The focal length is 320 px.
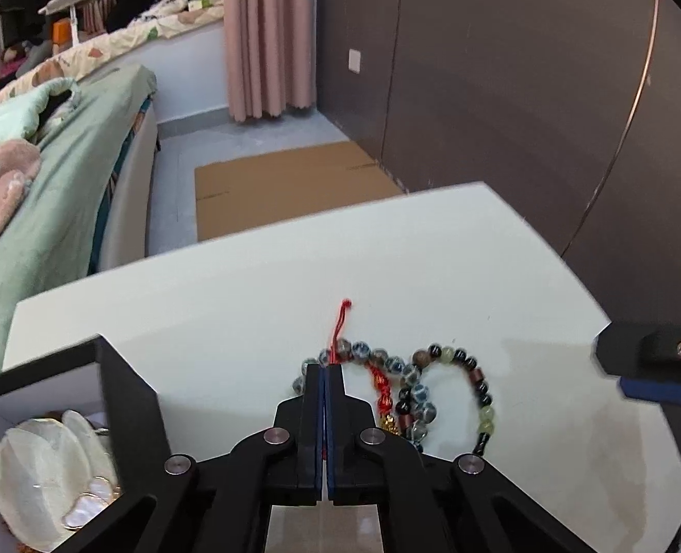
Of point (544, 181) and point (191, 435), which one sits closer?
point (191, 435)

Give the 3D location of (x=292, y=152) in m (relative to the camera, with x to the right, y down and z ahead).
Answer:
(-0.187, -0.493, 1.186)

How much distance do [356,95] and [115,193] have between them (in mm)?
954

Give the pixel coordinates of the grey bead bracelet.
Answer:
(364, 352)

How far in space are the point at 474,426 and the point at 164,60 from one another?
5.372 ft

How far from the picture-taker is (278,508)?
10.8 cm

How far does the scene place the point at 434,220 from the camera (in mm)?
236

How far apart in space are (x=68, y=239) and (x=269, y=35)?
1.246 m

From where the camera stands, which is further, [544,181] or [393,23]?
[393,23]

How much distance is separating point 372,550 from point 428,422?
6.5 centimetres

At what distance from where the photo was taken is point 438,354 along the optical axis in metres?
0.159

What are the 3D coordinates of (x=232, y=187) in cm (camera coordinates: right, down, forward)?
(-36.6, -31.0, 101.9)

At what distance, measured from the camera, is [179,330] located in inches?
6.37

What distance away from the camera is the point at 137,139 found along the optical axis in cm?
76.5

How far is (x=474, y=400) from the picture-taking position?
14.6cm

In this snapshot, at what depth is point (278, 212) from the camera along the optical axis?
929 millimetres

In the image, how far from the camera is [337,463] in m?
0.068

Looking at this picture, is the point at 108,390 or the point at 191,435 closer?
the point at 108,390
